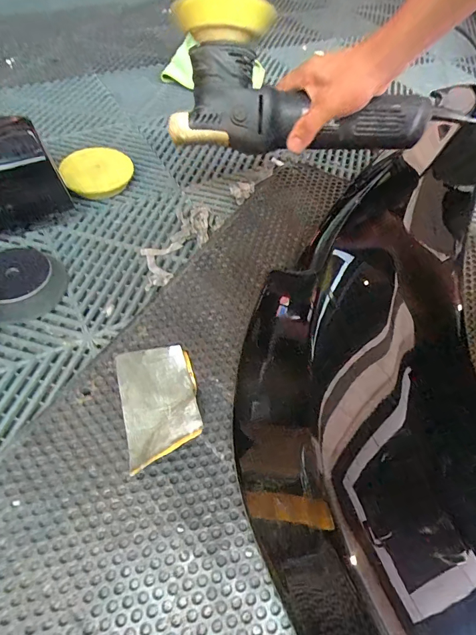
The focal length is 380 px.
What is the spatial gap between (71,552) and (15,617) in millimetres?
49

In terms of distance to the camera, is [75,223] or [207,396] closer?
[207,396]

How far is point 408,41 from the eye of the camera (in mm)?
376

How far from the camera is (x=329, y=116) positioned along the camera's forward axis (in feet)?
1.374

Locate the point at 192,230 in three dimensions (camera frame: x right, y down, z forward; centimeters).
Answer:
(-5.9, -11.2, 49.7)

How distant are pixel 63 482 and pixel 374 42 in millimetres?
500

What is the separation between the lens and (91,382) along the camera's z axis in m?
0.371

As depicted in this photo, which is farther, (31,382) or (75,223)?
(75,223)

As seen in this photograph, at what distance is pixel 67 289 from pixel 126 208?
0.155m

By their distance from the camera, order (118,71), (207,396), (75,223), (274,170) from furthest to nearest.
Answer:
(118,71), (274,170), (75,223), (207,396)

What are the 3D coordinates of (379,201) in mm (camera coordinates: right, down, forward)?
(178, -146, 485)

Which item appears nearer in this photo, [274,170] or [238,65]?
[238,65]

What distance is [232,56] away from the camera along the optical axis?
41.3 cm

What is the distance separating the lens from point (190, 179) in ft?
1.936

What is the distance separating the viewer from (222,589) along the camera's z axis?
28.5 cm

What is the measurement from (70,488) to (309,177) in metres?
0.507

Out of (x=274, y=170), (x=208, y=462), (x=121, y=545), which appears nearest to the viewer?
(x=121, y=545)

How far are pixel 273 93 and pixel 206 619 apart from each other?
49.9cm

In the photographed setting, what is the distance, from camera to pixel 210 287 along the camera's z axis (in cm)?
45.3

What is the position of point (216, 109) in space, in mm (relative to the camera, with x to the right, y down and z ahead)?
(-24, -233, 432)

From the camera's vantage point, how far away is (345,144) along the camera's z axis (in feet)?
1.516

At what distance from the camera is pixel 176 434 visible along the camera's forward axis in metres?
0.318

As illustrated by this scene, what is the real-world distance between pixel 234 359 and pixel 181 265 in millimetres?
150
